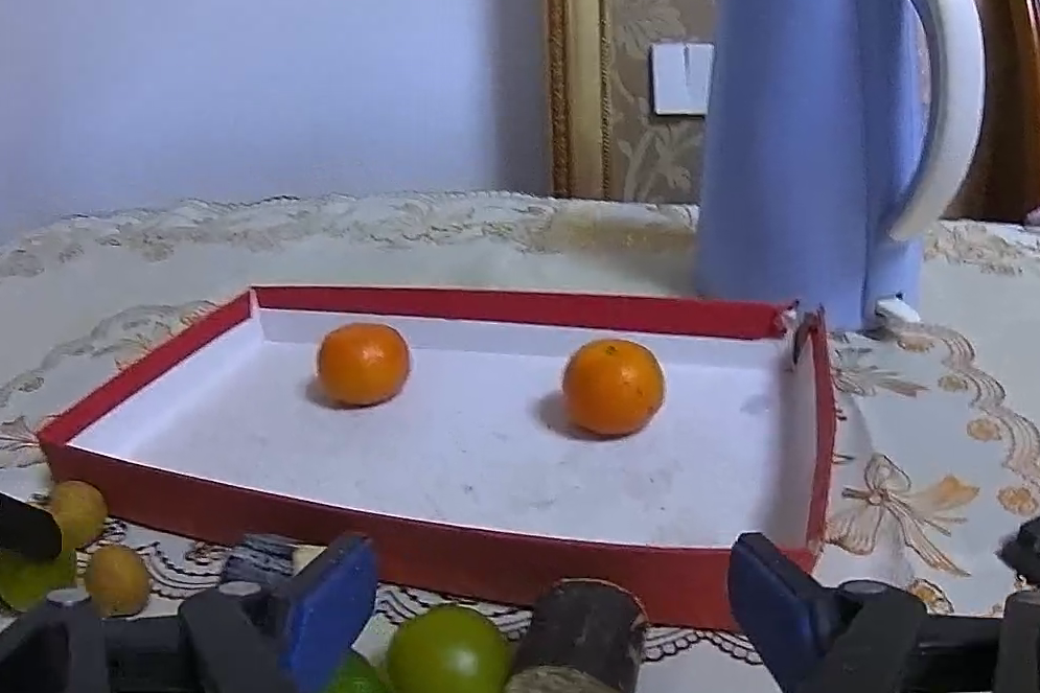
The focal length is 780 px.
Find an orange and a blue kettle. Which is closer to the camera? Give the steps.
Orange: pixel (611, 378), depth ≈ 32.9 cm
Blue kettle: pixel (826, 181), depth ≈ 41.4 cm
Comparison: 32.9 < 41.4
Closer to the camera: orange
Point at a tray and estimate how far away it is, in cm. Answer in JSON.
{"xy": [471, 483], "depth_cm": 31.4}
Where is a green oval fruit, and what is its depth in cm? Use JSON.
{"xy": [448, 657], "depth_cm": 19.4}
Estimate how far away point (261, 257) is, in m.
0.61
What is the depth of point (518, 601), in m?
0.24
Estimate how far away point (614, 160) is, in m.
0.99
